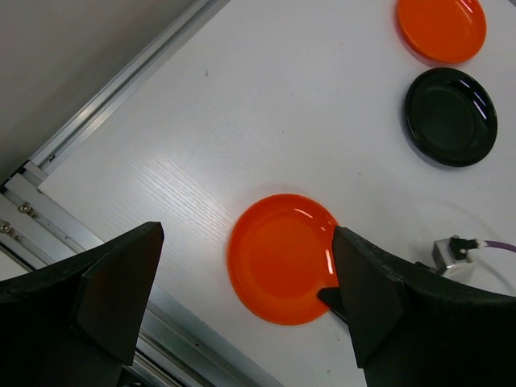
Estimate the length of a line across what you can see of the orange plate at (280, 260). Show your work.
Actual span: about 15.4 cm
Edges: (282, 194), (282, 324)
Apparent span = 324 - 194 = 130 px
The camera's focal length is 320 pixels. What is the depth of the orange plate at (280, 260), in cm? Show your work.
Distance from the camera = focal length * actual span / apparent span = 320 * 15.4 / 130 = 37.9 cm
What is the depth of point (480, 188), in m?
0.456
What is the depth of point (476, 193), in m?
0.453
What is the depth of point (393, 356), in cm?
8.2
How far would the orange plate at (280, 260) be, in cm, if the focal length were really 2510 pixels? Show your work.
Distance from the camera = focal length * actual span / apparent span = 2510 * 15.4 / 130 = 297.3 cm
